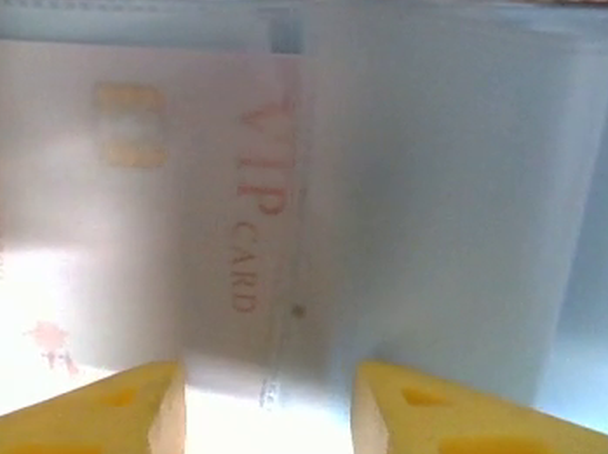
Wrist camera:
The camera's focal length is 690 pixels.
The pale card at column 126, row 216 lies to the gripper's left.
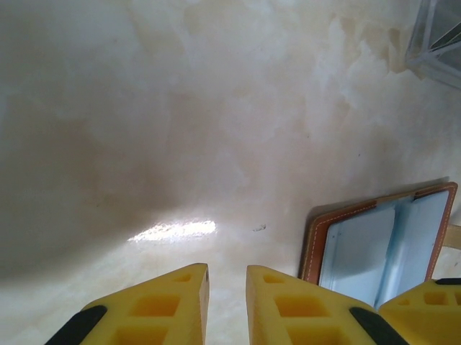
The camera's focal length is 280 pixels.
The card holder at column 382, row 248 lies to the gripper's right.
